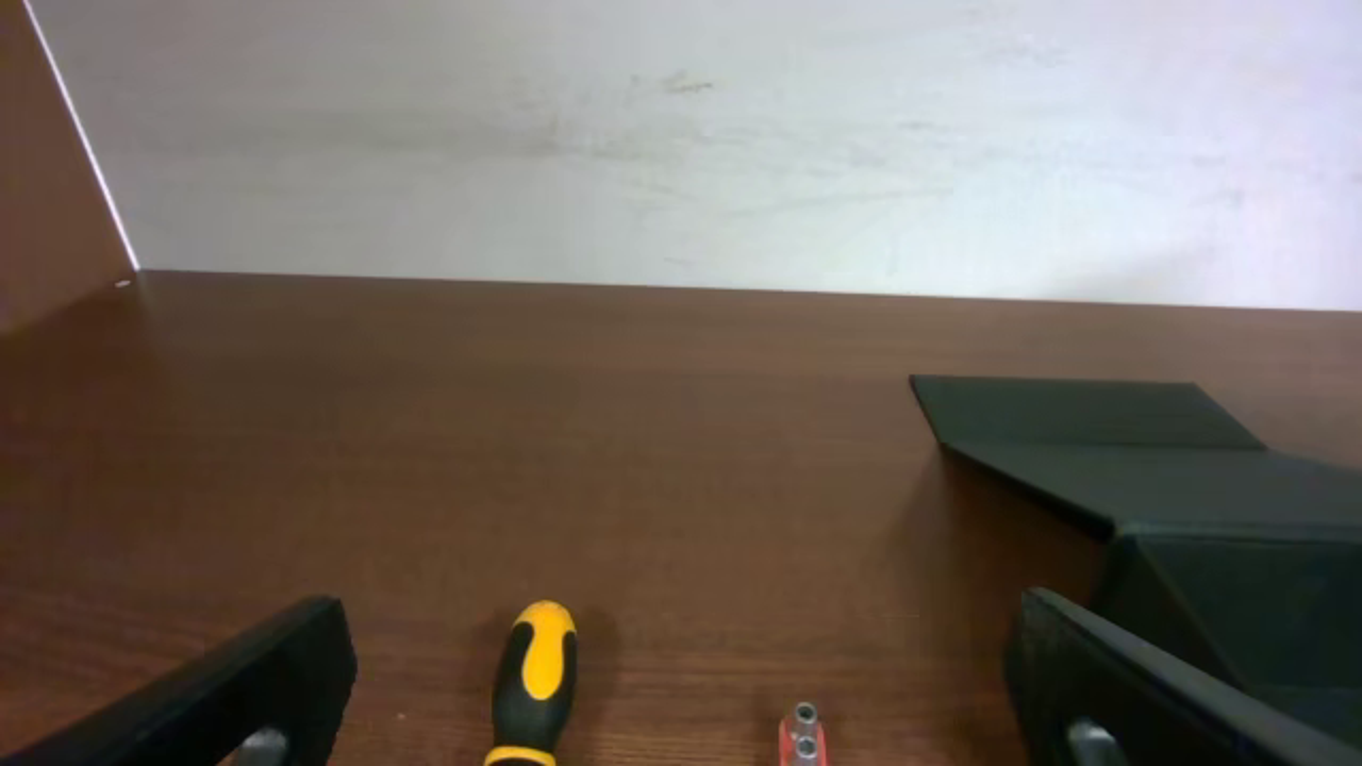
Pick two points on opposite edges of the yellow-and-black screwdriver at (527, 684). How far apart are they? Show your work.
True size ≈ 2.8 cm
Opposite edges: (496, 680), (574, 691)
Apparent size = √((574 - 496)² + (691 - 680)²) = 79 px
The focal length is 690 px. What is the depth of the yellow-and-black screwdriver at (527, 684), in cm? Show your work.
Distance = focal length × true size / apparent size = 690 × 2.8 / 79 = 24.5 cm
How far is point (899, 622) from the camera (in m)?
0.309
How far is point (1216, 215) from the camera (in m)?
0.574
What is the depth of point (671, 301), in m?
0.601
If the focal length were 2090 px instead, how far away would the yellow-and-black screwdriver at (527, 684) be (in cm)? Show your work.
Distance = focal length × true size / apparent size = 2090 × 2.8 / 79 = 74.1 cm
